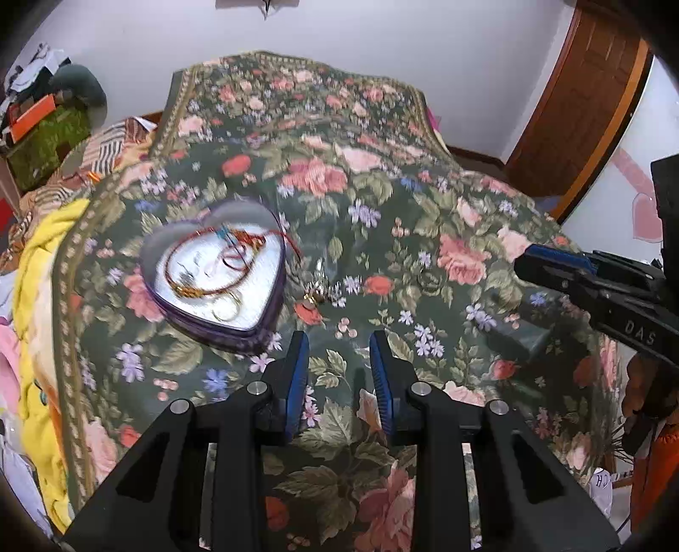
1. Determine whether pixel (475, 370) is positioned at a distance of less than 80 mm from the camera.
no
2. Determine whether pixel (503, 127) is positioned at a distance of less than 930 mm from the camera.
no
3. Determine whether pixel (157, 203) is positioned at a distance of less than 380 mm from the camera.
yes
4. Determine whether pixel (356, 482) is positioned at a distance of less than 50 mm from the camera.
no
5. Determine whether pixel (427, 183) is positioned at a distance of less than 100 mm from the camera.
no
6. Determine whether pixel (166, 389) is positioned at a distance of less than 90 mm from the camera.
no
